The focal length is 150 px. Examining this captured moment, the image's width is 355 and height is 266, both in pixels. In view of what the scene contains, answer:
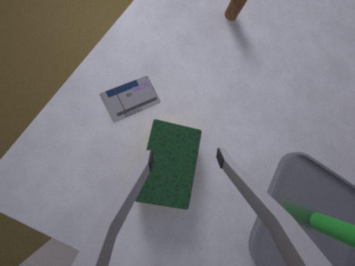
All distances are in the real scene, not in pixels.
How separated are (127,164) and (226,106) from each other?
20.2cm

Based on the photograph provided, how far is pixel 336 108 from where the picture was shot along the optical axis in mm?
325

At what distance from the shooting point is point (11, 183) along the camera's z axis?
8.01 inches

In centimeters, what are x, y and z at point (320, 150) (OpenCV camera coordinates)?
(28.8, 3.6, 30.1)

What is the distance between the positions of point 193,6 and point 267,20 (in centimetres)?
16.9

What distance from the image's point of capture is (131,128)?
9.56 inches

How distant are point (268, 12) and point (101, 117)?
0.421 metres

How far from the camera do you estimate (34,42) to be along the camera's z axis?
0.979 metres

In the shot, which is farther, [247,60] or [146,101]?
[247,60]

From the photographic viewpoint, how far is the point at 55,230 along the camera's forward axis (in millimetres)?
204

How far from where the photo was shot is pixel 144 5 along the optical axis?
28.2 cm

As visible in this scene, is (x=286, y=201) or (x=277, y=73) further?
(x=277, y=73)

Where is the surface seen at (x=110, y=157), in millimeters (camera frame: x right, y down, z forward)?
(-104, 38, 230)

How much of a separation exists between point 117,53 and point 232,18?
0.797ft

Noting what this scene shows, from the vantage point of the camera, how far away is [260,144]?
0.279 meters

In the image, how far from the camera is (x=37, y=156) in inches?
8.40

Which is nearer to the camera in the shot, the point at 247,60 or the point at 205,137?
the point at 205,137
